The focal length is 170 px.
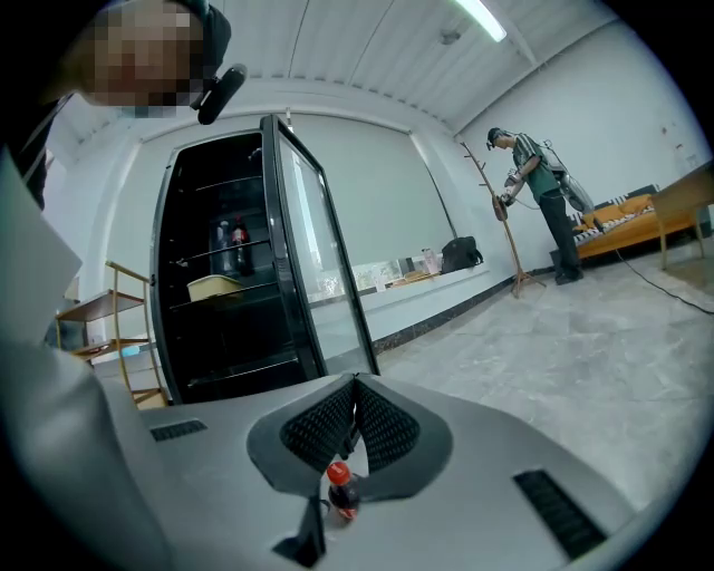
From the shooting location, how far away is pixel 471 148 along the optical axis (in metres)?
2.022

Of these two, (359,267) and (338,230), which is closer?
(338,230)

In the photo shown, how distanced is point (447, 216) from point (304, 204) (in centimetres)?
196.9

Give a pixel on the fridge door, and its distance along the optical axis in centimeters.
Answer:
(317,262), 53.3 centimeters

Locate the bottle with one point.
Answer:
(341,491)

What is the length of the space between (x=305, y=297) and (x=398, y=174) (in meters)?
1.932

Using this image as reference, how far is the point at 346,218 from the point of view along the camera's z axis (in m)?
1.304

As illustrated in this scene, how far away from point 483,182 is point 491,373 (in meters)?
3.048

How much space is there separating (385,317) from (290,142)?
3.357 ft

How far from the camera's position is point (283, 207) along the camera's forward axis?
0.348 m

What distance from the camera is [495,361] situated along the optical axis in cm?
51.1

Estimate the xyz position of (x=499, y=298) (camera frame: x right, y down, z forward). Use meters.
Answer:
(1.435, 0.101, 1.408)

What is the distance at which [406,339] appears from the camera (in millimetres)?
1088

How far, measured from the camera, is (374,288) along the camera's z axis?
1.350m

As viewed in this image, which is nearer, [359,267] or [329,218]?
[329,218]

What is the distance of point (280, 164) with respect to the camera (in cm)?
36.3

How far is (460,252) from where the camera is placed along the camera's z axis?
1455 mm

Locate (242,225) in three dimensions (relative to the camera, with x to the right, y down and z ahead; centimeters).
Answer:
(-49.2, -26.8, 61.3)

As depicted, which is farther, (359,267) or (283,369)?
(359,267)
